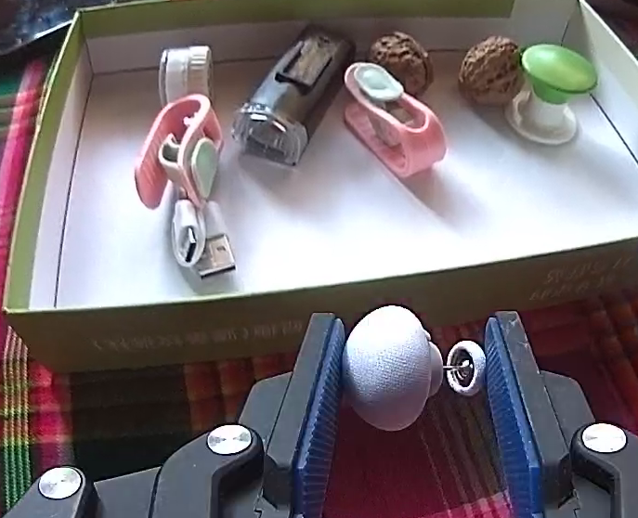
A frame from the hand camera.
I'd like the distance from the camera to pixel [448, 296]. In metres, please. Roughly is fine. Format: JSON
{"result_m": 0.16}
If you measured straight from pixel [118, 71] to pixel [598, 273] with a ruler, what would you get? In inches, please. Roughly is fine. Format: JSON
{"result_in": 8}
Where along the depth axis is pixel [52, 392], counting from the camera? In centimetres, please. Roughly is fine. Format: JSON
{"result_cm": 16}
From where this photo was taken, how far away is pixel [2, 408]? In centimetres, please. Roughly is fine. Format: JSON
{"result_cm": 16}
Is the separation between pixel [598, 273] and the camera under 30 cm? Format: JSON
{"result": true}
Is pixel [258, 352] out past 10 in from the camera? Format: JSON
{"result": false}
